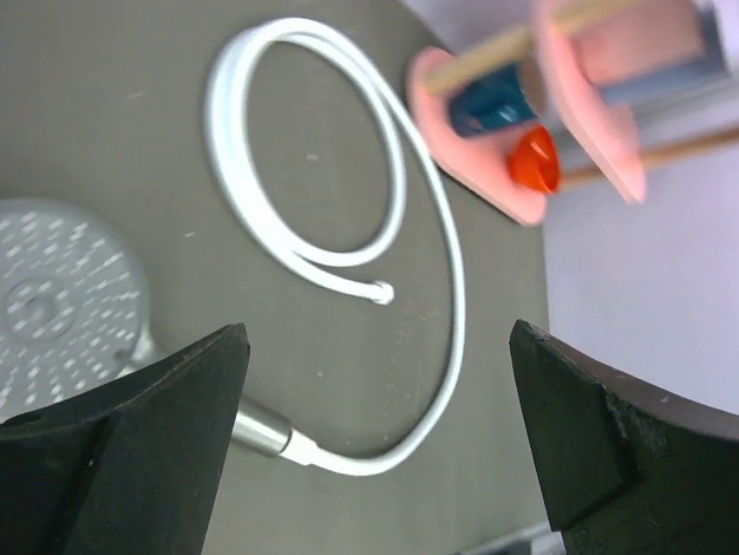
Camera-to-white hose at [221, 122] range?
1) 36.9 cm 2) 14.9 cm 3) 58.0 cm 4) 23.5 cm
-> 1
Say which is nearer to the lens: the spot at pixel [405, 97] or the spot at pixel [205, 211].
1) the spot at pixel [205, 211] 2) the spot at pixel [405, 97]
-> 1
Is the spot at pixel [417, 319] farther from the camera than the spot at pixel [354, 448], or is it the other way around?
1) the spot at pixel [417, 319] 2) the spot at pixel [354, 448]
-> 1
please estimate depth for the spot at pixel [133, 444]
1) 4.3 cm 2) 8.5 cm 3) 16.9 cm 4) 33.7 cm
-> 2
